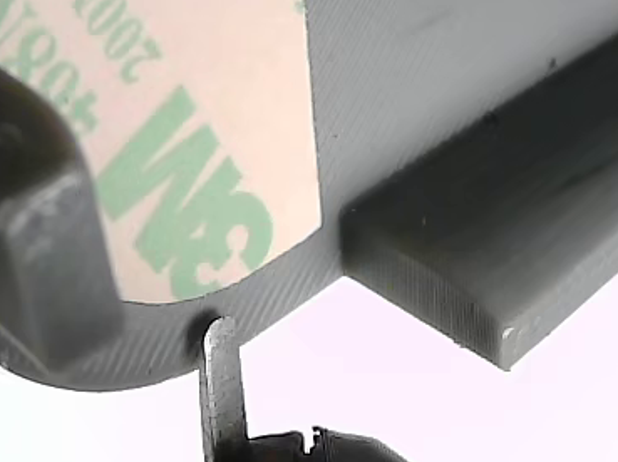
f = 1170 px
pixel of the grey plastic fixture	432,39
